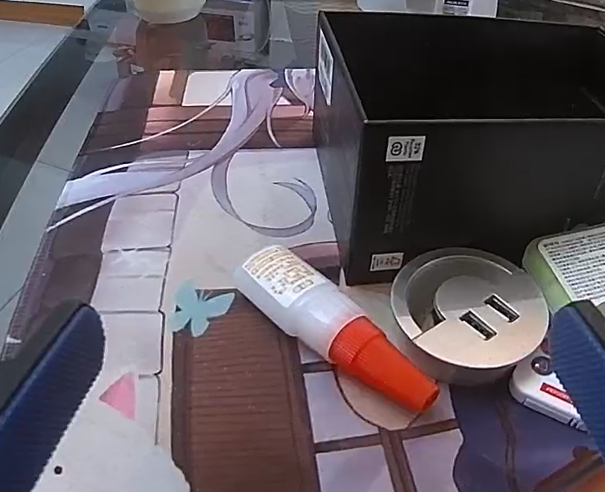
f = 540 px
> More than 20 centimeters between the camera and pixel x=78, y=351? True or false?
false
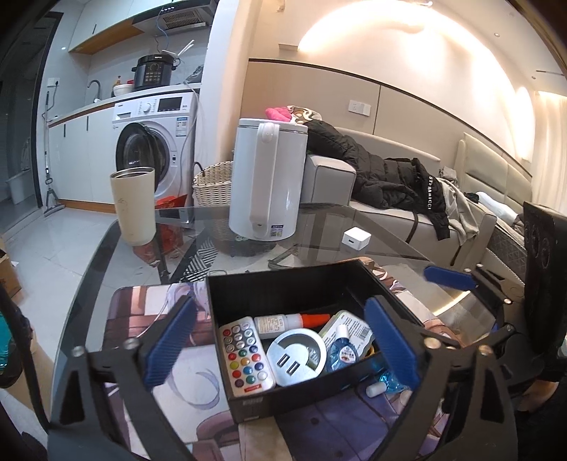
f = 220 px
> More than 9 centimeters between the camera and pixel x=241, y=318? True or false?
true
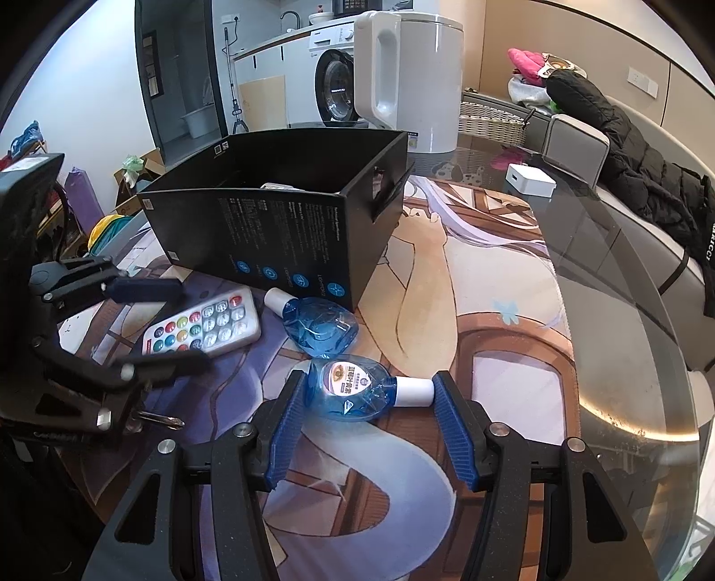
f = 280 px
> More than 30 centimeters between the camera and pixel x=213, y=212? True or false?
false
